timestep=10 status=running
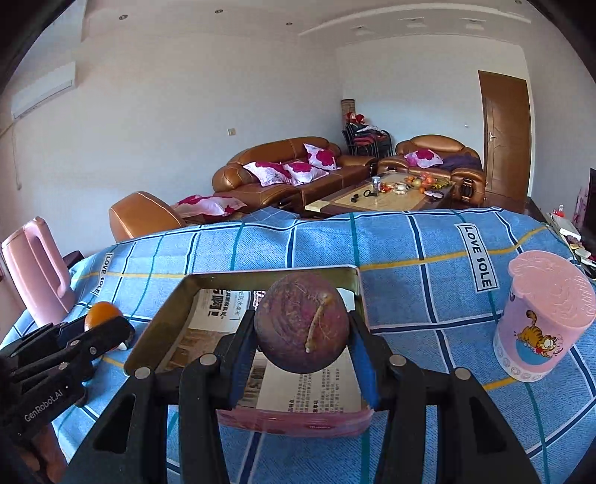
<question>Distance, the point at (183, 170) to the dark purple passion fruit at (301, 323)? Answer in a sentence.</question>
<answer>distance from the point at (183, 170) to the dark purple passion fruit at (301, 323) is roughly 100.0 inches</answer>
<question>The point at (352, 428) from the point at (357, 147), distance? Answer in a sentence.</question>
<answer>Measured point to point, the point at (352, 428) and the point at (357, 147) are 153.3 inches apart.</answer>
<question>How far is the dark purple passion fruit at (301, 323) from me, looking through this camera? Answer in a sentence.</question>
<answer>In this image, the depth of the dark purple passion fruit at (301, 323) is roughly 3.5 inches.</answer>
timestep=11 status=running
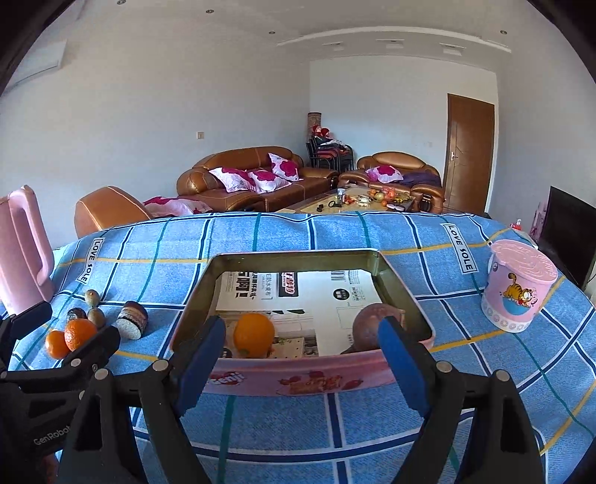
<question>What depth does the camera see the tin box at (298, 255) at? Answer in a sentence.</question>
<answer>The distance between the lens and the tin box at (298, 255) is 10.6 inches.</answer>
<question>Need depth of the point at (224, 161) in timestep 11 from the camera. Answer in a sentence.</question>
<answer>The distance between the lens and the point at (224, 161) in timestep 11 is 94.7 inches.</answer>
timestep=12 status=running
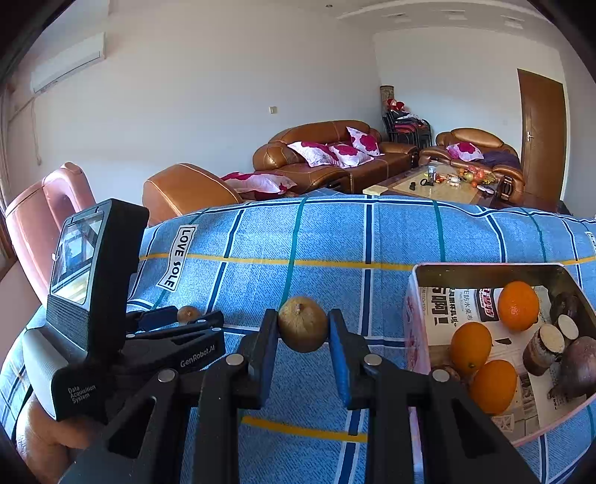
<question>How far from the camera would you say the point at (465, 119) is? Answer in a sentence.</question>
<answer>Along the camera's viewing axis, the point at (465, 119) is 97.4 inches out.</answer>
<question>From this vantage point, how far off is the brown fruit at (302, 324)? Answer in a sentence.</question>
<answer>The distance between the lens and the brown fruit at (302, 324) is 4.2 inches.</answer>
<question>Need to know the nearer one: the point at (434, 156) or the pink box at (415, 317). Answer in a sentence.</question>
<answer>For the point at (434, 156) versus the pink box at (415, 317), closer to the camera is the pink box at (415, 317).</answer>
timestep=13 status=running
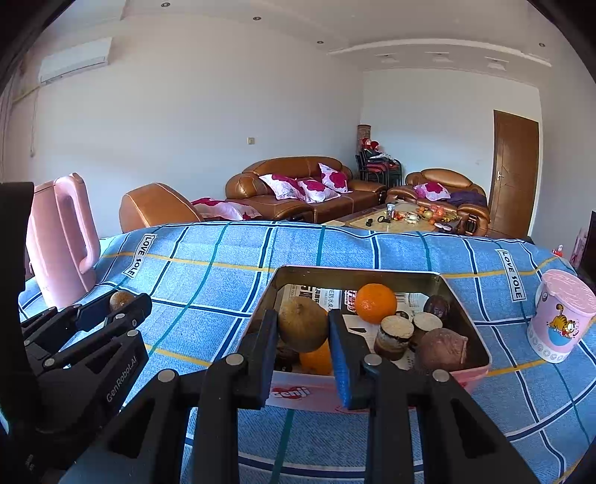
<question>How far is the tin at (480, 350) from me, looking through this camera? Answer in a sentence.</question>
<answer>The estimated depth of the tin at (480, 350) from the camera is 5.2 inches.</answer>
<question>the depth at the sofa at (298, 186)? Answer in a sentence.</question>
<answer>Seen from the camera, the sofa at (298, 186) lies at a depth of 92.4 inches.</answer>
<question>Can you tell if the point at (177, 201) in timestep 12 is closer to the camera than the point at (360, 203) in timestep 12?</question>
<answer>no</answer>
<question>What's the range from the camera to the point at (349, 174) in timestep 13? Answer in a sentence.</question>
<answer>In camera coordinates, the point at (349, 174) in timestep 13 has a depth of 135.6 inches.</answer>
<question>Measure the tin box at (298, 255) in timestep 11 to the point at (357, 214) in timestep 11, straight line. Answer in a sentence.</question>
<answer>In the real scene, the tin box at (298, 255) in timestep 11 and the point at (357, 214) in timestep 11 are separated by 5.3 inches, point to point.</answer>
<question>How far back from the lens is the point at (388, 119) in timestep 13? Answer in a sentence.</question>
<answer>Along the camera's viewing axis, the point at (388, 119) in timestep 13 is 138.4 inches out.</answer>
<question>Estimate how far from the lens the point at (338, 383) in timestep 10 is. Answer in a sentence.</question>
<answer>The camera is separated from the point at (338, 383) in timestep 10 by 6.4 inches.</answer>
